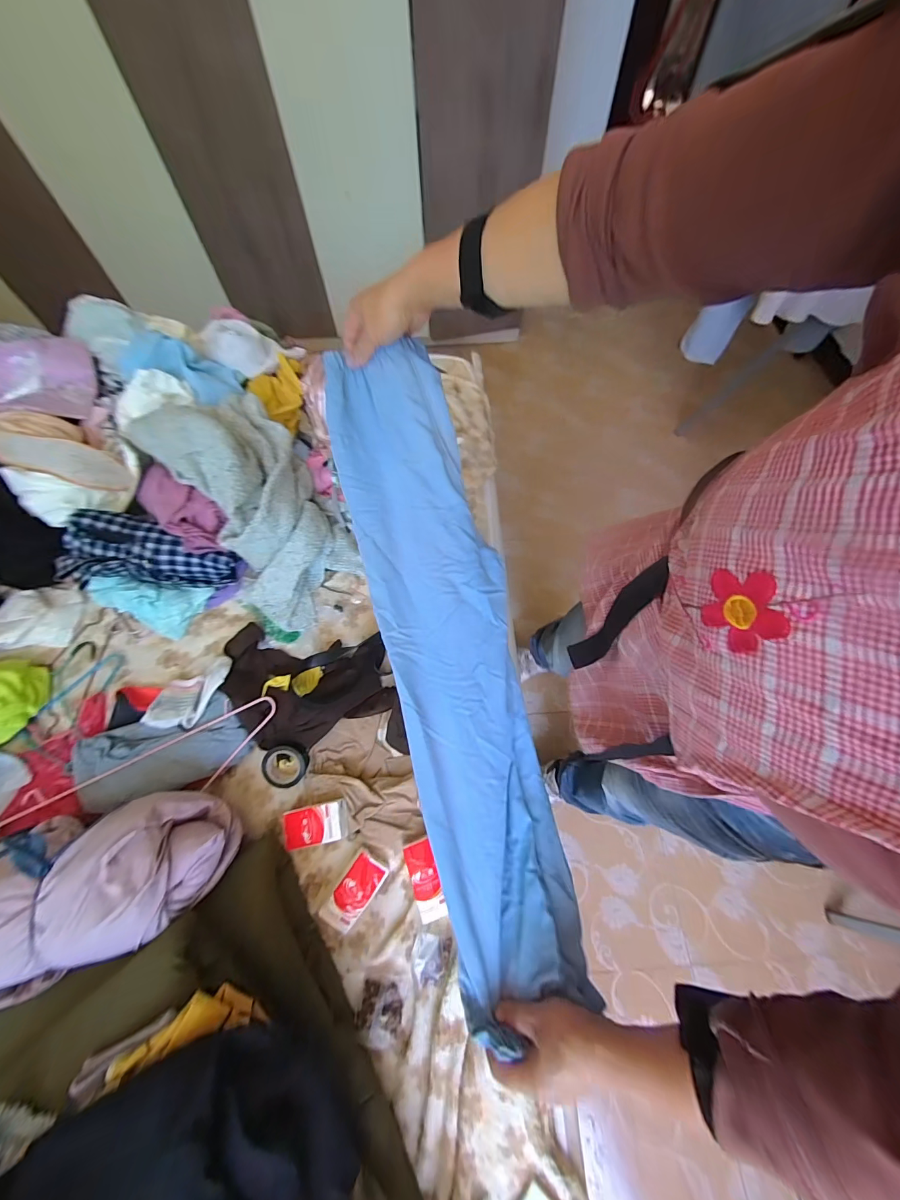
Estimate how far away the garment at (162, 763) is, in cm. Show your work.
Edge pixels: (74, 783), (241, 725)
Physical size ≈ 28.3 cm
Size in the image = sqrt((241 - 74)^2 + (783 - 725)^2) = 177 px
Focal length ≈ 410 px
Distance from the camera = focal length * physical size / size in the image = 410 * 28.3 / 177 = 65.6 cm
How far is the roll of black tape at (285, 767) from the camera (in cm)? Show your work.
Edge pixels: (260, 767), (308, 767)
Physical size ≈ 7.8 cm
Size in the image = 308 - 260 = 48 px
Distance from the camera = focal length * physical size / size in the image = 410 * 7.8 / 48 = 66.6 cm
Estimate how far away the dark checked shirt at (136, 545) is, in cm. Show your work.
Edge pixels: (58, 558), (239, 560)
Physical size ≈ 33.1 cm
Size in the image = sqrt((239 - 58)^2 + (560 - 558)^2) = 181 px
Distance from the camera = focal length * physical size / size in the image = 410 * 33.1 / 181 = 75.0 cm
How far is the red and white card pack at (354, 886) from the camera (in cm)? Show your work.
Edge pixels: (376, 859), (330, 927)
Physical size ≈ 12.0 cm
Size in the image = sqrt((376 - 330)^2 + (927 - 859)^2) = 82 px
Distance from the camera = focal length * physical size / size in the image = 410 * 12.0 / 82 = 60.0 cm
